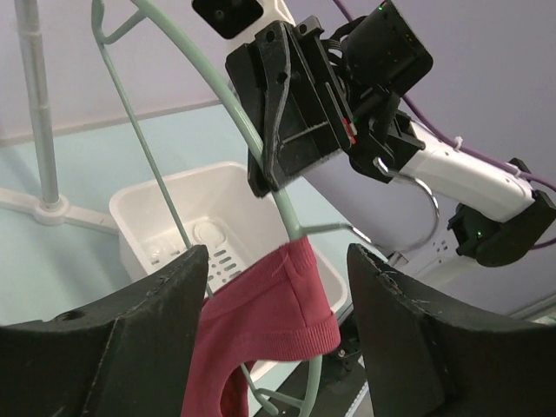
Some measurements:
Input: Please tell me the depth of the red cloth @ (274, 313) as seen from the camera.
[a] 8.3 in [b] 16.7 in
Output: a
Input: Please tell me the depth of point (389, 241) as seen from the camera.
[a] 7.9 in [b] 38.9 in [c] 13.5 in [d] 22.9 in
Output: b
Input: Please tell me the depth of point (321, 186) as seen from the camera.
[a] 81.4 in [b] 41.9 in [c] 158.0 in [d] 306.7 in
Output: b
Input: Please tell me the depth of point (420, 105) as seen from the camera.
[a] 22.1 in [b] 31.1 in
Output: b
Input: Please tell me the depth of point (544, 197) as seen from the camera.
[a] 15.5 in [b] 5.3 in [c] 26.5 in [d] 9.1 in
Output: a
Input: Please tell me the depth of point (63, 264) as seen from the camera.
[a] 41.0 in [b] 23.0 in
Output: b
